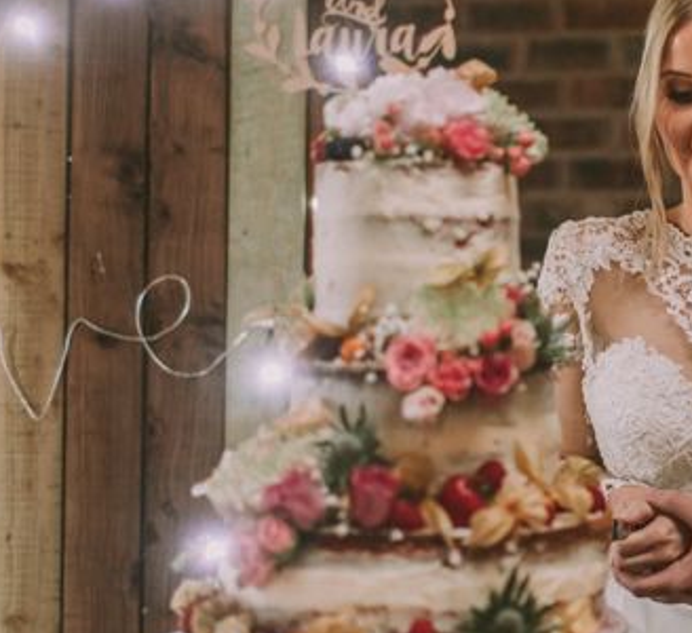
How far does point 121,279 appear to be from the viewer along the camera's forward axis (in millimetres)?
3433

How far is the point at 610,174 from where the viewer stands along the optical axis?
460cm

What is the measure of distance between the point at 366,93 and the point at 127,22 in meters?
0.94

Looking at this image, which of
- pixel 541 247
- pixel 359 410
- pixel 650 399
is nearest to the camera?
pixel 359 410

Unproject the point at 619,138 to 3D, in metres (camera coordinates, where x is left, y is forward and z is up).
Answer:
(-0.69, 4.60, 0.45)

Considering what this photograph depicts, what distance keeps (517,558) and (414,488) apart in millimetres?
165

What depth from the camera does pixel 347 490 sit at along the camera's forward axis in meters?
2.41

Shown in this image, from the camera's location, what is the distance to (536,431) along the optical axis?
2.55m

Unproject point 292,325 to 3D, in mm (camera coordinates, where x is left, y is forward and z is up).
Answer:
(75, 2589, -13)

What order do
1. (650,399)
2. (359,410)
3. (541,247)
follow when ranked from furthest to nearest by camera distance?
(541,247), (650,399), (359,410)

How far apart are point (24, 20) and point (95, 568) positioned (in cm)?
101

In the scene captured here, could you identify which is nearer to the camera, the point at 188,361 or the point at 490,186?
the point at 490,186

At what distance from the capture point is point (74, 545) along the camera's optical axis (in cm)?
343

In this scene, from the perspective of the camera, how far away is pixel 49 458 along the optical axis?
11.2ft

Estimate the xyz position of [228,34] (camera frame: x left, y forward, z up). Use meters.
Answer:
(0.22, 3.46, 0.52)

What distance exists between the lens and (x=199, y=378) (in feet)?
11.4

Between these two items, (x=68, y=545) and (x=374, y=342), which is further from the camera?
(x=68, y=545)

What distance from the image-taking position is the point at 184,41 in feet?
11.3

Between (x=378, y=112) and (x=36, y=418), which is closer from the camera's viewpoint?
(x=378, y=112)

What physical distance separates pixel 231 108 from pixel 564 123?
144 cm

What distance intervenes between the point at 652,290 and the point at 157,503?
3.29 ft

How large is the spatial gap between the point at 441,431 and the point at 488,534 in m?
0.17

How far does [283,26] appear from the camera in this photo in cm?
347
